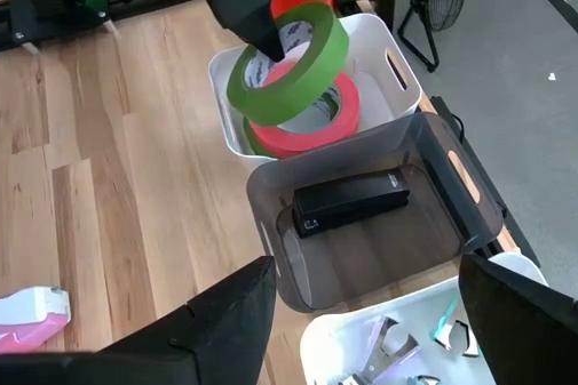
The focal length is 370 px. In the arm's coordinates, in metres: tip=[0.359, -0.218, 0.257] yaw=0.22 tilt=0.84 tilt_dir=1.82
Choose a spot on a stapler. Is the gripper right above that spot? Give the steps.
Stapler: pixel (13, 321)
Going straight down, the gripper lands at: (360, 354)
Gap right in the image ~ -0.311 m
Gap up in the image ~ 0.024 m
Image right, in the arm's axes = (cos(yaw), sin(yaw)) = (cos(0.22), sin(0.22)) = (0.976, 0.218)
Image up, in the arm's axes = (-sin(yaw), cos(yaw)) = (-0.218, 0.976)
Move = gap right * image right + gap up * image up = -0.311 * (0.976, 0.218) + 0.024 * (-0.218, 0.976) = (-0.309, -0.044) m
Target = tip + move = (0.359, -0.218) + (-0.309, -0.044) = (0.050, -0.262) m
Length of the move = sqrt((-0.309)**2 + (-0.044)**2) = 0.312 m
Lined up (within 0.02 m)? 0.312 >= 0.02, so no
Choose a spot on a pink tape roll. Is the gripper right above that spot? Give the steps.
Pink tape roll: pixel (287, 143)
Going straight down, the gripper lands at: (360, 354)
Gap right in the image ~ -0.069 m
Gap up in the image ~ 0.194 m
Image right, in the arm's axes = (cos(yaw), sin(yaw)) = (cos(0.22), sin(0.22)) = (0.976, 0.218)
Image up, in the arm's axes = (-sin(yaw), cos(yaw)) = (-0.218, 0.976)
Move = gap right * image right + gap up * image up = -0.069 * (0.976, 0.218) + 0.194 * (-0.218, 0.976) = (-0.110, 0.174) m
Target = tip + move = (0.359, -0.218) + (-0.110, 0.174) = (0.249, -0.044) m
Length of the move = sqrt((-0.110)**2 + 0.174**2) = 0.206 m
Lined up (within 0.02 m)? 0.206 >= 0.02, so no
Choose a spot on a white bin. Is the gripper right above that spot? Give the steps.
White bin: pixel (389, 101)
Going straight down, the gripper lands at: (360, 354)
Gap right in the image ~ 0.042 m
Gap up in the image ~ 0.278 m
Image right, in the arm's axes = (cos(yaw), sin(yaw)) = (cos(0.22), sin(0.22)) = (0.976, 0.218)
Image up, in the arm's axes = (-sin(yaw), cos(yaw)) = (-0.218, 0.976)
Move = gap right * image right + gap up * image up = 0.042 * (0.976, 0.218) + 0.278 * (-0.218, 0.976) = (-0.020, 0.280) m
Target = tip + move = (0.359, -0.218) + (-0.020, 0.280) = (0.339, 0.062) m
Length of the move = sqrt((-0.020)**2 + 0.280**2) = 0.281 m
Lined up (within 0.02 m)? 0.281 >= 0.02, so no
